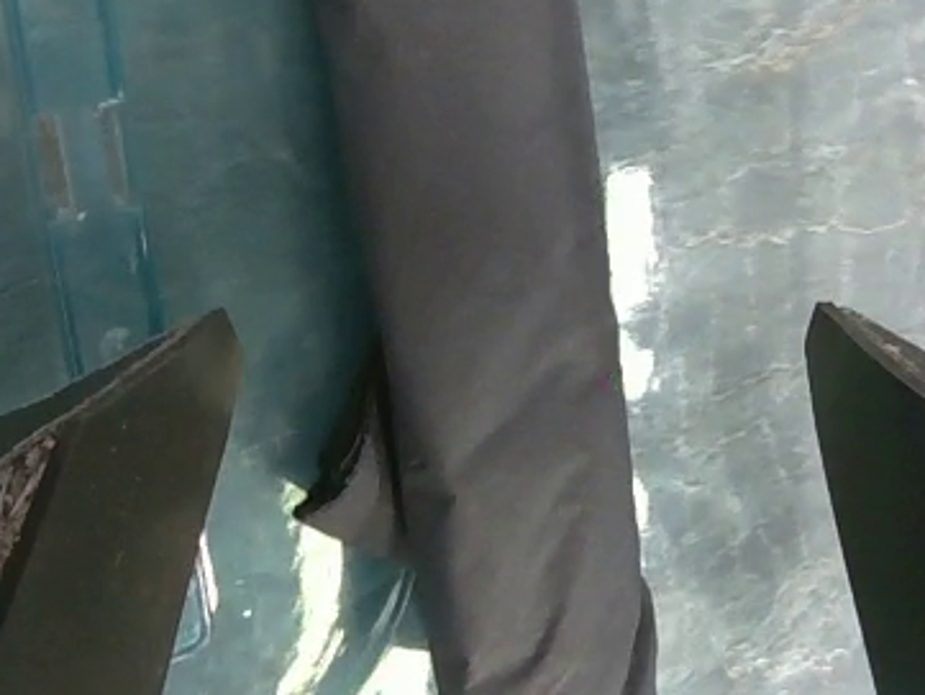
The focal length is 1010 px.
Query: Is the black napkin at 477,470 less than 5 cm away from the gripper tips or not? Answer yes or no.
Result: yes
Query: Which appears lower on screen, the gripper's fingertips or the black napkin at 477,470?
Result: the black napkin at 477,470
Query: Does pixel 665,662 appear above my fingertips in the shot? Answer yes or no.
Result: no
